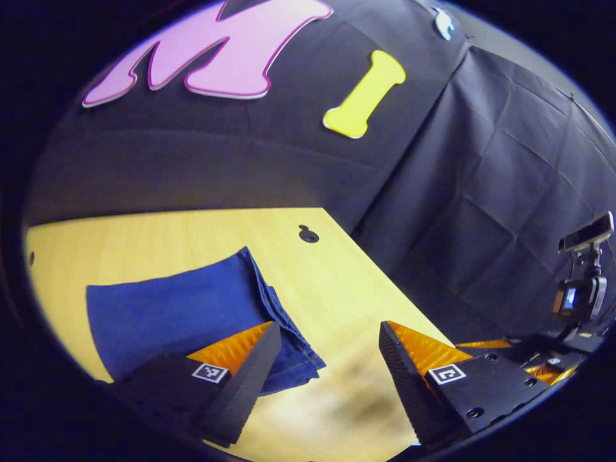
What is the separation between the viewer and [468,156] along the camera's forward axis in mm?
441

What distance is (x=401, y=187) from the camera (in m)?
0.581

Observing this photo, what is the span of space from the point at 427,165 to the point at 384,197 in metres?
0.188

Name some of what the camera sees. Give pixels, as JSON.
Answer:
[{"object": "pale wooden tabletop", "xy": [345, 301]}, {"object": "folded blue jeans", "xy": [178, 314]}]

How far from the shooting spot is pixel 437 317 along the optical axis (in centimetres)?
63.1

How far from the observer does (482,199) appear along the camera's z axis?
17.91 inches

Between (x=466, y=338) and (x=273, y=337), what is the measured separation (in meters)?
0.880

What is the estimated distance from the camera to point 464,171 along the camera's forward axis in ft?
1.526

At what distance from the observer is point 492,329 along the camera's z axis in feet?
1.503

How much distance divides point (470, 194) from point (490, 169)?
12.2cm

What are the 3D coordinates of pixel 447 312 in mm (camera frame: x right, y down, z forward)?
(535, 365, 604)

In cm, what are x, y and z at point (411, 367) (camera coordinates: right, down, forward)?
(4.6, 7.3, 6.6)

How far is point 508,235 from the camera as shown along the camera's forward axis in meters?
0.415

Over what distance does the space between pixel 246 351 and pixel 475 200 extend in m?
0.691

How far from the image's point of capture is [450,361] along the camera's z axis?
6.1cm
